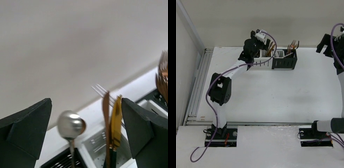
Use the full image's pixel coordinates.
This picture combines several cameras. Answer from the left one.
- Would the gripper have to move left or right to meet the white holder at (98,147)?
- right
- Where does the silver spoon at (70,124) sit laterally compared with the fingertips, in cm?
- left: 2.8 centimetres
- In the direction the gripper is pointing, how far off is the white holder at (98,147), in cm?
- 0.7 centimetres
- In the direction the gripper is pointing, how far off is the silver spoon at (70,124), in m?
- 0.015 metres
